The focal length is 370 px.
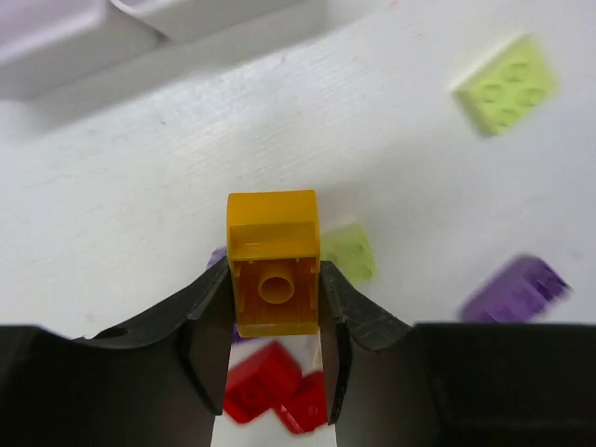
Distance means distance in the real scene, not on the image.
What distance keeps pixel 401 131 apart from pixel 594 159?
4.83 inches

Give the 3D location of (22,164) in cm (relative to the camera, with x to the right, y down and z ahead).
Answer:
(-15.5, -3.6, 20.9)

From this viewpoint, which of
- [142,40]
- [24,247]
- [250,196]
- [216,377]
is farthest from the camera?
[24,247]

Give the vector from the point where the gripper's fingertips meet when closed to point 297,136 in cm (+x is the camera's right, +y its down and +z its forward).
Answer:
(0.9, -6.9, 6.1)

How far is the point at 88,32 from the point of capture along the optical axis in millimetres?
131

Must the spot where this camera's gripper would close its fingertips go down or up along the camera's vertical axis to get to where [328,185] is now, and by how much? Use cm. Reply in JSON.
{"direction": "up", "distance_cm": 4.1}

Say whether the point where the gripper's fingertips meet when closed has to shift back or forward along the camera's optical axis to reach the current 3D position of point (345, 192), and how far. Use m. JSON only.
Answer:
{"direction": "forward", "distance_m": 0.072}

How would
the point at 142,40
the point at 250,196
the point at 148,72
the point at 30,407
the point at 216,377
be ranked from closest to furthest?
the point at 30,407 < the point at 216,377 < the point at 250,196 < the point at 142,40 < the point at 148,72

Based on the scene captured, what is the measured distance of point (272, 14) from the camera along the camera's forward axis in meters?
0.190

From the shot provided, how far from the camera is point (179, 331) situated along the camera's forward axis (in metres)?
0.077

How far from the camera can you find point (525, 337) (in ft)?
0.108

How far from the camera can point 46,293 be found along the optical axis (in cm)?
23.5

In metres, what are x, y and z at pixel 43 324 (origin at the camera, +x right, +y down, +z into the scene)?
(-0.165, 0.065, 0.241)

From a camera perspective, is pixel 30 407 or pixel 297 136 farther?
pixel 297 136

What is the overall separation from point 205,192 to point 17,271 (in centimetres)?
13.2

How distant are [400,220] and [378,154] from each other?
0.044m

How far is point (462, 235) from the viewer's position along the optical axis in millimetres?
233

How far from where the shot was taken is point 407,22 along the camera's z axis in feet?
0.636

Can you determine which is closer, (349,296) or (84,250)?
(349,296)

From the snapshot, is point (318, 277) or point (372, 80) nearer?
point (318, 277)

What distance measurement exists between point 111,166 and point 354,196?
5.68 inches

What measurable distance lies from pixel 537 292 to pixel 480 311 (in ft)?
0.118

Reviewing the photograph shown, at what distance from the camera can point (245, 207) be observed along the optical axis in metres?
0.128

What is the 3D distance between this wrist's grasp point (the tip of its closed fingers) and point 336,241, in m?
0.071

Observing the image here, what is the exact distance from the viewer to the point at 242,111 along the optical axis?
0.205 m

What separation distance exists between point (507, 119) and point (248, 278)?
0.530ft

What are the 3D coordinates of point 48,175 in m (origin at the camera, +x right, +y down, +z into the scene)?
(-0.141, -0.030, 0.211)
